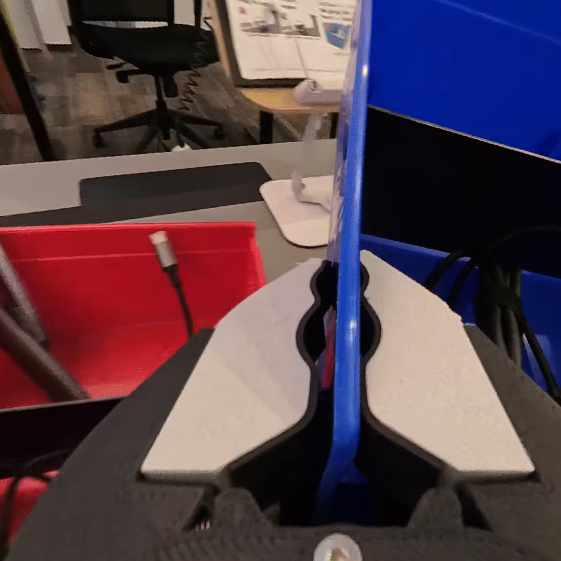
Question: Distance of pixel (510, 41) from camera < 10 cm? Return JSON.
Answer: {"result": false}

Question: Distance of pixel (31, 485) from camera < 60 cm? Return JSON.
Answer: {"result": true}

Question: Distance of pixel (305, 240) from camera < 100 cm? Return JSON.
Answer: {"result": true}

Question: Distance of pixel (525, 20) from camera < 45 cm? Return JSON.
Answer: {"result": true}

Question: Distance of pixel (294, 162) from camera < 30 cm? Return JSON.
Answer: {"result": false}

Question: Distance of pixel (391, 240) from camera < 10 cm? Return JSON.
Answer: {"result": false}

